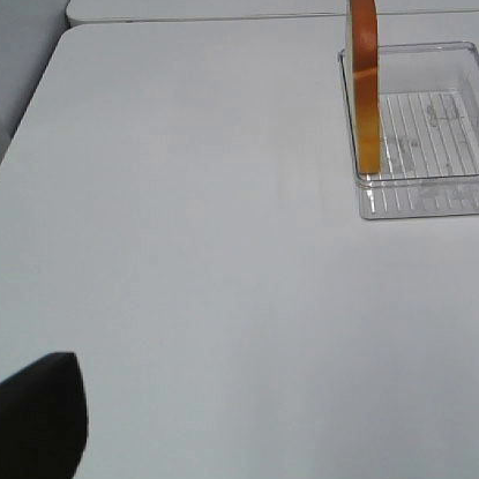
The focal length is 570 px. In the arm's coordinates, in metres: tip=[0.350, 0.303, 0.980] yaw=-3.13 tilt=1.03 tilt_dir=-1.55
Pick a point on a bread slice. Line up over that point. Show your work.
Bread slice: at (363, 47)
Going straight down, the gripper lands: below the picture
Error right in the picture ≈ 0.038 m
Error up in the picture ≈ 0.334 m
Picture right, in the arm's axes = (cos(yaw), sin(yaw)) = (cos(-3.13), sin(-3.13)) = (-1.000, -0.012)
Picture up, in the arm's axes = (-sin(yaw), cos(yaw)) = (0.012, -1.000)
Move = error right * picture right + error up * picture up = 0.038 * (-1.000, -0.012) + 0.334 * (0.012, -1.000) = (-0.034, -0.334) m
Goal = tip + move = (0.350, 0.303) + (-0.034, -0.334) = (0.316, -0.031) m
Length of the move = sqrt((-0.034)^2 + (-0.334)^2) = 0.336 m
Already lined up (within 0.02 m)? 0.336 >= 0.02, so no
